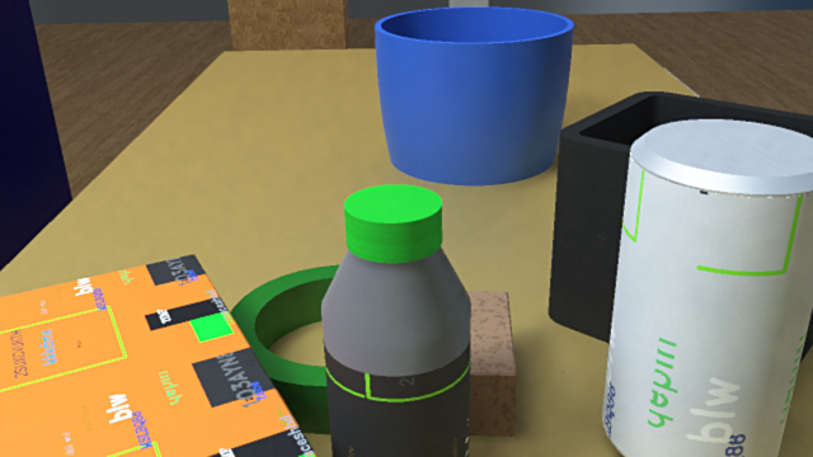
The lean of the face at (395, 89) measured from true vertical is 2°.
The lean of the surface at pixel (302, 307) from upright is 0°.
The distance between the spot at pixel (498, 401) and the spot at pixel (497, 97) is 268 millimeters.
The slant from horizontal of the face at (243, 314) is 0°.
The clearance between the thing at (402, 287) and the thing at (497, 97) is 269 millimeters.
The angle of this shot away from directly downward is 65°.
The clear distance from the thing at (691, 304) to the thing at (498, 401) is 35 millimeters.
